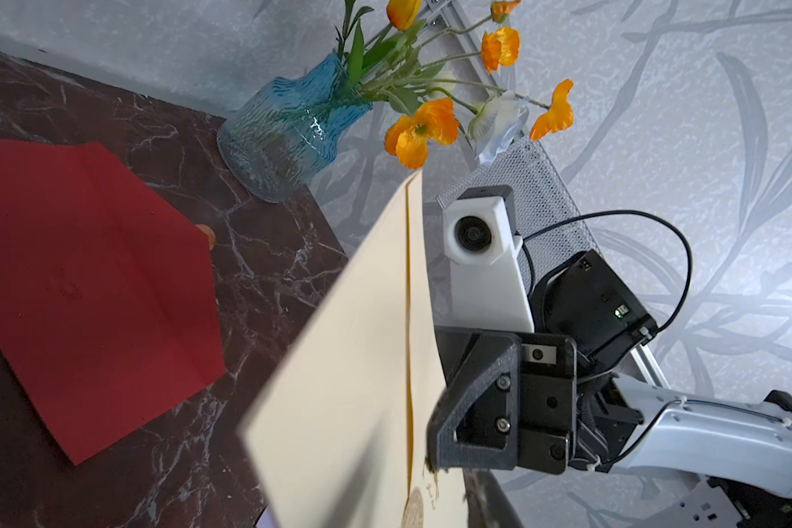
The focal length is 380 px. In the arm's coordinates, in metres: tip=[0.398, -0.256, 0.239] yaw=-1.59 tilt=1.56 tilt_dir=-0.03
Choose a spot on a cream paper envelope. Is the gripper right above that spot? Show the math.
Cream paper envelope: pixel (370, 516)
Where the gripper would land: (397, 496)
Offset right in the picture ~ -0.010 m
Offset up in the picture ~ -0.010 m
Picture right, in the arm's axes = (cos(yaw), sin(yaw)) = (cos(-1.59), sin(-1.59)) = (-0.019, -1.000)
Picture up, in the arm's axes = (-sin(yaw), cos(yaw)) = (1.000, -0.019)
Move = offset right * picture right + offset up * picture up = -0.010 * (-0.019, -1.000) + (-0.010) * (1.000, -0.019) = (-0.010, 0.010) m
Target = tip + move = (0.398, -0.256) + (-0.010, 0.010) = (0.388, -0.246) m
Length of the move = sqrt((-0.010)**2 + 0.010**2) = 0.014 m
Lined up (within 0.02 m)? 0.014 < 0.02, so yes
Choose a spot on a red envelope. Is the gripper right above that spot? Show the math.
Red envelope: pixel (78, 260)
Where the gripper would land: (397, 496)
Offset right in the picture ~ -0.118 m
Offset up in the picture ~ 0.195 m
Picture right, in the arm's axes = (cos(yaw), sin(yaw)) = (cos(-1.59), sin(-1.59)) = (-0.019, -1.000)
Picture up, in the arm's axes = (-sin(yaw), cos(yaw)) = (1.000, -0.019)
Move = offset right * picture right + offset up * picture up = -0.118 * (-0.019, -1.000) + 0.195 * (1.000, -0.019) = (0.197, 0.114) m
Target = tip + move = (0.398, -0.256) + (0.197, 0.114) = (0.595, -0.142) m
Length of the move = sqrt(0.197**2 + 0.114**2) = 0.228 m
Lined up (within 0.02 m)? 0.228 >= 0.02, so no
